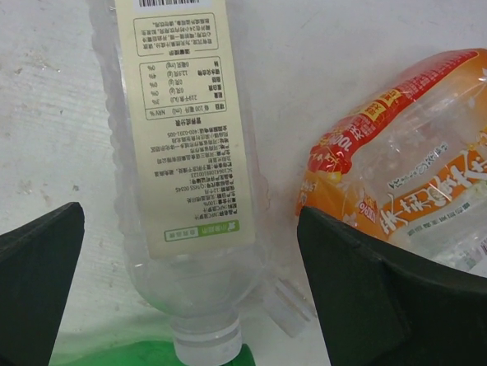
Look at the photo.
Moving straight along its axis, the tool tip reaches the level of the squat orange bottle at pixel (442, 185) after 4.0 centimeters.
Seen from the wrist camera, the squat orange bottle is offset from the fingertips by 14.4 centimeters right.
